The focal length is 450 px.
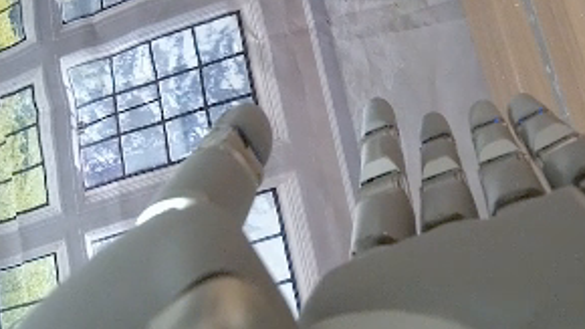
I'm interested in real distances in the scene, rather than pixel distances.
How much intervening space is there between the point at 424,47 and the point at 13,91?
0.620 meters

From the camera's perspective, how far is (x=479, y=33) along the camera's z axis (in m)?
0.491

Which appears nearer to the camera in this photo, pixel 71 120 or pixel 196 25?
pixel 196 25

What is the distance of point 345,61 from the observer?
59.4 centimetres

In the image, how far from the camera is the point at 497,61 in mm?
448

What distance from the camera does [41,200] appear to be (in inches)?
29.21

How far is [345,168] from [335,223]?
0.215 feet

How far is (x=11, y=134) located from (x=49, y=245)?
17.1 centimetres

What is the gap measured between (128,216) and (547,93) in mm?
559

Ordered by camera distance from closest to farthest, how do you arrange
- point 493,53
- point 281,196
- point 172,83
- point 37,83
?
point 493,53 → point 281,196 → point 172,83 → point 37,83

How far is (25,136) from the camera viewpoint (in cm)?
75.6

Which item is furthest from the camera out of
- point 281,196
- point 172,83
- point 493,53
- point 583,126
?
point 172,83

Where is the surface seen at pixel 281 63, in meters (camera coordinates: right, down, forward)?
(-0.011, -0.128, 0.616)

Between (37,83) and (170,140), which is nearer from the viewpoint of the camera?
(170,140)

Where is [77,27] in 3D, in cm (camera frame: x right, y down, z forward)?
(-30.7, -19.1, 72.1)

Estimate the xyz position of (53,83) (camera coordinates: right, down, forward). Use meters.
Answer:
(-0.339, -0.114, 0.732)

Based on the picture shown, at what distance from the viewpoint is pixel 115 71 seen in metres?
0.695

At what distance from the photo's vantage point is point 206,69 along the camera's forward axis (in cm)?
64.6

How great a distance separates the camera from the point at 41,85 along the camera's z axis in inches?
29.15

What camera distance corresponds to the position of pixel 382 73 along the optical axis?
581 millimetres

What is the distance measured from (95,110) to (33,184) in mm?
143

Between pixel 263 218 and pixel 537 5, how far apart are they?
1.392 feet
